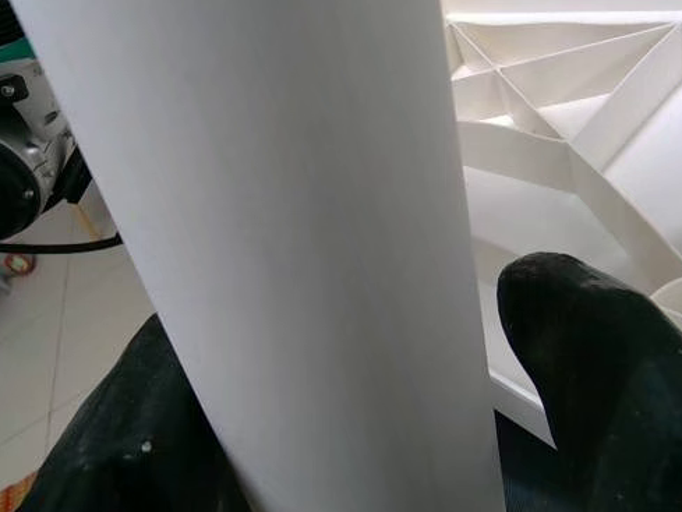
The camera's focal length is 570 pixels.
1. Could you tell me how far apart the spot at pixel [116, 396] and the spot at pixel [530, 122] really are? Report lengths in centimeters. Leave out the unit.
31.2
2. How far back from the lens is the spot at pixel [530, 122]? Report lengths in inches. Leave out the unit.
12.9
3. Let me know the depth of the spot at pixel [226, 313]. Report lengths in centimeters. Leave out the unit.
5.6
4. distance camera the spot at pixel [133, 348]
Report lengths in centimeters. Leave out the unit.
6.8
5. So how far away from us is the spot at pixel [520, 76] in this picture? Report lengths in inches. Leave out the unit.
13.4
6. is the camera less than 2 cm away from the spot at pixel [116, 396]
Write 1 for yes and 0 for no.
0
